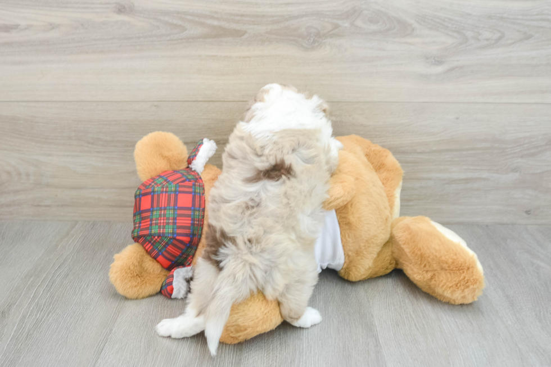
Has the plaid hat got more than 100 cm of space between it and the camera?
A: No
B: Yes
A

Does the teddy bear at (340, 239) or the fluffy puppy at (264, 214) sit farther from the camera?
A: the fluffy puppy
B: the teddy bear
B

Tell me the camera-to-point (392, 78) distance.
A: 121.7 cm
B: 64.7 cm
B

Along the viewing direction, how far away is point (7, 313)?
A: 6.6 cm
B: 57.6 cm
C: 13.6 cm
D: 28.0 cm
B

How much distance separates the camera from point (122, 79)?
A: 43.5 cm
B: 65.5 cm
B

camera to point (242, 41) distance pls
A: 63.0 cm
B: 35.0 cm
A

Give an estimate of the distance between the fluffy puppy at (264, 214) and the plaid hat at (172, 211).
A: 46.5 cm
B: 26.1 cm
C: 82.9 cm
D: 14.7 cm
D

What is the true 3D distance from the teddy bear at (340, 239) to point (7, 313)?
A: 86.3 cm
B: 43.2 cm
B

